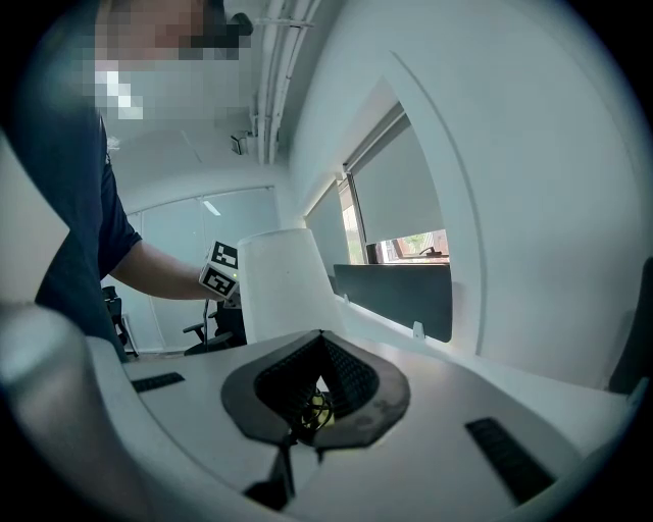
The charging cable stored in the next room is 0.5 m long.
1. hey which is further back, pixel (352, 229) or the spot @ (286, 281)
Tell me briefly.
Looks like pixel (352, 229).
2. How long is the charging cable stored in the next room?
The charging cable is 0.5 m long.
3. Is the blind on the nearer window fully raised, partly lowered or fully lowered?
Partly lowered
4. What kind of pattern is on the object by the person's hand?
It has black and white square markers on it.
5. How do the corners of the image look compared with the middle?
Dark, almost black
